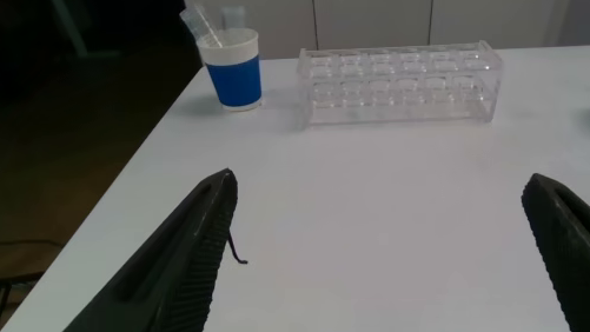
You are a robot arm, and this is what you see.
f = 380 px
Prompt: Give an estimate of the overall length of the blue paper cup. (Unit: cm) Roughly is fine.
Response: roughly 10 centimetres

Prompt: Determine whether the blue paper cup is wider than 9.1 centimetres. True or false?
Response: false

